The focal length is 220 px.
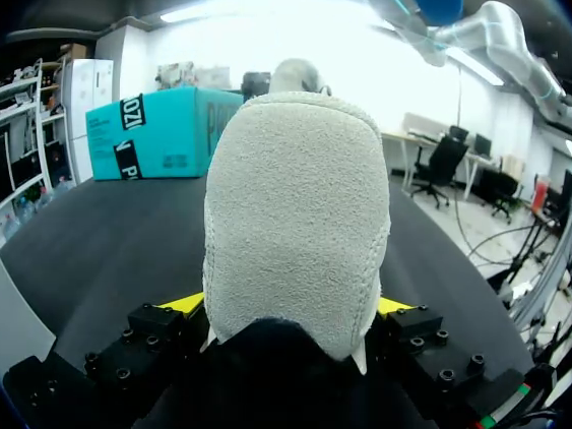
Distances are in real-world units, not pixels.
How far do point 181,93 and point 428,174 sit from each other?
281.5cm

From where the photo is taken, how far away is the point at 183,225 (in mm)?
214

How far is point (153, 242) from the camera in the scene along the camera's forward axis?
182 millimetres

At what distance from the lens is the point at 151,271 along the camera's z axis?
0.487ft

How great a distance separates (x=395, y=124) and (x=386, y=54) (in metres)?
1.160

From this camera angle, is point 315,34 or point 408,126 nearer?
point 315,34

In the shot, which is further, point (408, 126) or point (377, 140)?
point (408, 126)

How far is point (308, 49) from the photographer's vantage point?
7.733 ft

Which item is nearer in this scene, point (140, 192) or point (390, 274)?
point (390, 274)

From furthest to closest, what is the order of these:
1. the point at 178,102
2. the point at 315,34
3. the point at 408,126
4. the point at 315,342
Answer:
the point at 408,126
the point at 315,34
the point at 178,102
the point at 315,342

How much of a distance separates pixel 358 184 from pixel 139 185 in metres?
0.378

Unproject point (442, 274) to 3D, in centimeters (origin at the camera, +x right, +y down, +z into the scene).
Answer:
(15.3, 5.9, 16.4)

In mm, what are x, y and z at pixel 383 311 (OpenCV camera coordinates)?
(41, 41, 78)

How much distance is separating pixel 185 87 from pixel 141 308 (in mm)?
326

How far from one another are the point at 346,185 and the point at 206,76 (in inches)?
121.47

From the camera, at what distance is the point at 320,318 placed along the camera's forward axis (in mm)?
61

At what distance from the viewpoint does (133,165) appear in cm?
32.2

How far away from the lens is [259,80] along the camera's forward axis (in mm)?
2284

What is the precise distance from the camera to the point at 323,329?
0.061 meters

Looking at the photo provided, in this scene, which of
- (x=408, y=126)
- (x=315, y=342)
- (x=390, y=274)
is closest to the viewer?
(x=315, y=342)

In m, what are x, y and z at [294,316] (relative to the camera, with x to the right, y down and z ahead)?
(0.002, 0.032, 0.061)

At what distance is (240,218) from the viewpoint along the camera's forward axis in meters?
0.063

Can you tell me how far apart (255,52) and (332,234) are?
10.795 ft
